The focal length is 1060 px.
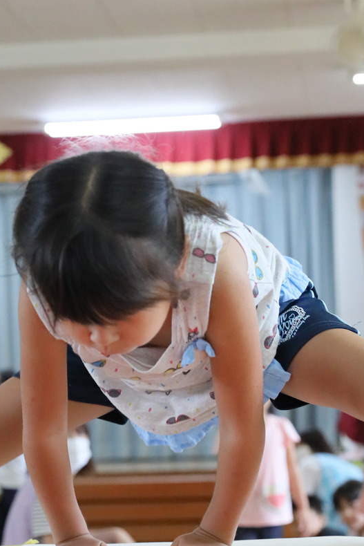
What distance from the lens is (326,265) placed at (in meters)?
7.08

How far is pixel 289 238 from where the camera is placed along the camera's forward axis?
7128mm

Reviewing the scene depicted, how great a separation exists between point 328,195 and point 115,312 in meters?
6.13

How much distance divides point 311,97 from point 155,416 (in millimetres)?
5214

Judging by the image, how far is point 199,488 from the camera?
627cm

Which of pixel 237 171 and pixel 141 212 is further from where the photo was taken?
pixel 237 171

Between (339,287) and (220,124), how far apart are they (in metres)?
1.32

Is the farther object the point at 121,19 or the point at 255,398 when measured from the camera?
the point at 121,19

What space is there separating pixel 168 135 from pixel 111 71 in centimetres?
125

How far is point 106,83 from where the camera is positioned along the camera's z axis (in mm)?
6163

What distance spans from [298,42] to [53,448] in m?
4.50

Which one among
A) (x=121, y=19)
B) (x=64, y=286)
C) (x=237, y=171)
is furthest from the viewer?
(x=237, y=171)

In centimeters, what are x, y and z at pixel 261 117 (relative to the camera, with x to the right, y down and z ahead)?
(51, -100, 702)

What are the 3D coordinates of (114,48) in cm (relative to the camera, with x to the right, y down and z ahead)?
(-36, -117, 570)

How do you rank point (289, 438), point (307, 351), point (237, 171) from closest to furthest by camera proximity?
point (307, 351), point (289, 438), point (237, 171)

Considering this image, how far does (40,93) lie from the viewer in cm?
633

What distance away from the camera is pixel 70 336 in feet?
4.18

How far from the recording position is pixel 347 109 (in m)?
6.93

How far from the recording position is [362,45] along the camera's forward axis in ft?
16.4

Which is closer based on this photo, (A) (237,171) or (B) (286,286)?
(B) (286,286)

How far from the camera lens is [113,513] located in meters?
6.27

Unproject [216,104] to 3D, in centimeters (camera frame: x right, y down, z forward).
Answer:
(21, -103, 666)

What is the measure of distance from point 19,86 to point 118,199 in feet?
16.8
